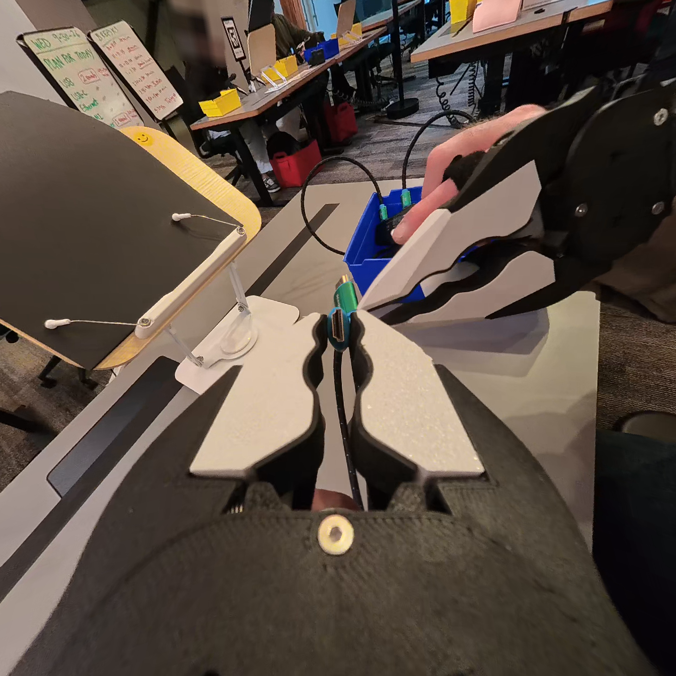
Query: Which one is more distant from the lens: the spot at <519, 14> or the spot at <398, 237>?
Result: spot at <519, 14>
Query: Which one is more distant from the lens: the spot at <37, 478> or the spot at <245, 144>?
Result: spot at <245, 144>
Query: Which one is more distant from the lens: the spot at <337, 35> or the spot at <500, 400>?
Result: spot at <337, 35>
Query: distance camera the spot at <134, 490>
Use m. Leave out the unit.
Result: 0.059
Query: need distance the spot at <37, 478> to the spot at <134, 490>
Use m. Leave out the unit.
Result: 0.644
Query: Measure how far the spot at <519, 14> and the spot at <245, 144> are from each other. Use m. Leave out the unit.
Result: 1.860
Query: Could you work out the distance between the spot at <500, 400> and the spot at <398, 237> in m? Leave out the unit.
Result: 0.277
